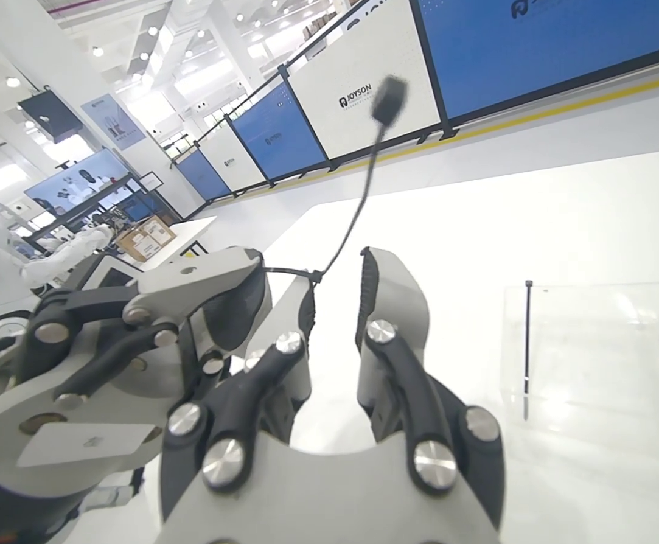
Along the depth axis, the spot at (55, 61) lies beyond the spot at (498, 93) by 1.11 m.
Out of the spot at (440, 22) and the spot at (247, 515), closest to the camera is the spot at (247, 515).
The depth of the spot at (642, 467) is 0.13 m.
The spot at (620, 159) appears at a camera distance of 0.29 m.
A straight line from the spot at (98, 14) to the spot at (247, 515) would be 5.72 m long.
As the crow flies, the spot at (55, 61) to the spot at (440, 22) is 3.64 m.
In this image, the depth of the spot at (98, 14) is roughly 3.68 m.
